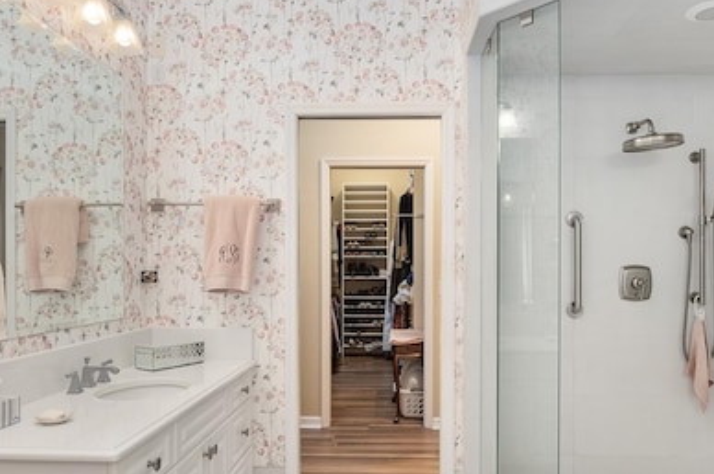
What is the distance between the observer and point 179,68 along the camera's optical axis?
314 centimetres

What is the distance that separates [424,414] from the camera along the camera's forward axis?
177 inches

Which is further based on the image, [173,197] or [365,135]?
[365,135]

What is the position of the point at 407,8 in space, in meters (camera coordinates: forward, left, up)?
(3.10, -0.26, 1.18)

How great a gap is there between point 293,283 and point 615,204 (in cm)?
169

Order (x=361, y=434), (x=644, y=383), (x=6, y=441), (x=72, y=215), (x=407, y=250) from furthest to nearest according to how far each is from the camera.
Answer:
(x=407, y=250) → (x=361, y=434) → (x=644, y=383) → (x=72, y=215) → (x=6, y=441)

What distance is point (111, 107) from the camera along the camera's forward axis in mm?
2769

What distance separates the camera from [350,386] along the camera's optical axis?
221 inches

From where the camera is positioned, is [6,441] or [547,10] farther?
[547,10]

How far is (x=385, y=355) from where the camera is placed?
661 centimetres

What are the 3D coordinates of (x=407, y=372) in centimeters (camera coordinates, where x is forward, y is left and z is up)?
(469, -41, -110)

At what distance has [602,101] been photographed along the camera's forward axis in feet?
9.81

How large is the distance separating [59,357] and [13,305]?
1.01 ft

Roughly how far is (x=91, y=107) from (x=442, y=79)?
168 cm

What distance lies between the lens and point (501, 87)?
2.41m

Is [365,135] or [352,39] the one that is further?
[365,135]

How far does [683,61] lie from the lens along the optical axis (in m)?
2.76

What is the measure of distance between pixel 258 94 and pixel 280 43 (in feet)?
0.95

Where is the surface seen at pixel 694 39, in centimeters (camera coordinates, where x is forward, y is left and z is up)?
(251, -143, 84)

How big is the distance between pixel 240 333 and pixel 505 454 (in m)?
1.44

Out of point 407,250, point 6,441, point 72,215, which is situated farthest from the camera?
point 407,250

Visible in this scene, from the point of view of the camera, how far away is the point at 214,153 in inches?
122

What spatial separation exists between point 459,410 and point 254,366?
1068mm
